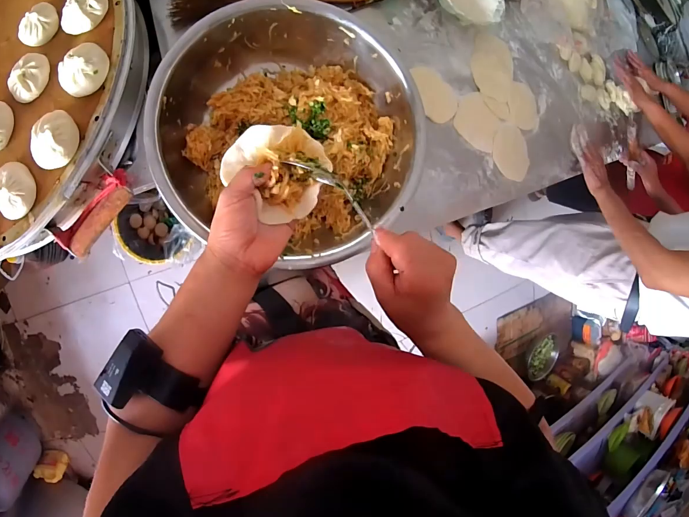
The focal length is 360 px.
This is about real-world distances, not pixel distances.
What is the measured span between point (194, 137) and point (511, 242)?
3.226ft

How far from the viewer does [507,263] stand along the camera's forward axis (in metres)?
1.085

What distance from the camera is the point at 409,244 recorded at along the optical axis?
29.7 centimetres

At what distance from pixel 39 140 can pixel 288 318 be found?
379 mm

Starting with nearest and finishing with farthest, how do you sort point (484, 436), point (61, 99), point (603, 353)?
point (484, 436)
point (61, 99)
point (603, 353)

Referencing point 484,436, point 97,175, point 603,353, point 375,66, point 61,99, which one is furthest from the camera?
point 603,353

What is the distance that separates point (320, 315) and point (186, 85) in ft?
1.163

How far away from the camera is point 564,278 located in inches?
33.29

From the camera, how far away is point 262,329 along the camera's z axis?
0.428 m

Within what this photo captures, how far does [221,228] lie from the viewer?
1.004 feet

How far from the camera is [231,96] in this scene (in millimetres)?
448

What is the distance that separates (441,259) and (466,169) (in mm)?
370

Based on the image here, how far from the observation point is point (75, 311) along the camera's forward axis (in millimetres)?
1168

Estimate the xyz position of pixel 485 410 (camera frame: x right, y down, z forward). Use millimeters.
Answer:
(99, 103, 217)

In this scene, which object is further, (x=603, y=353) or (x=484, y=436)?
(x=603, y=353)

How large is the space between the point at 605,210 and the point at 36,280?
1.887 metres

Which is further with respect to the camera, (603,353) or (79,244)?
(603,353)

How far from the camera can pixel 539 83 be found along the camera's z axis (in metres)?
0.699

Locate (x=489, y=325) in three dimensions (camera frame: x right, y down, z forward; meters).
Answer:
(0.792, 0.362, 1.817)

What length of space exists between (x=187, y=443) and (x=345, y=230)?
1.149 feet

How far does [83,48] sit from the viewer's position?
28.3 cm

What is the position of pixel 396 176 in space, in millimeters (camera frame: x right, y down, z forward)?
(74, -114, 491)
